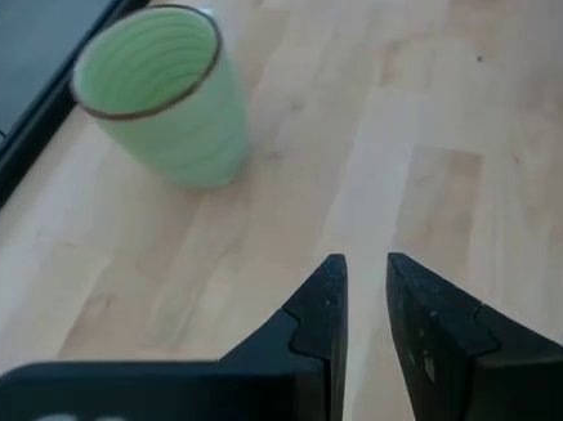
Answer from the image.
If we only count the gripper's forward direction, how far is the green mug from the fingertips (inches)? about 7.7 inches
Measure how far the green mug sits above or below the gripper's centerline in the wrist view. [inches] up by 1.0 inches
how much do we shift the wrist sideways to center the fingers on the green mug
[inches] left by 5.0 inches
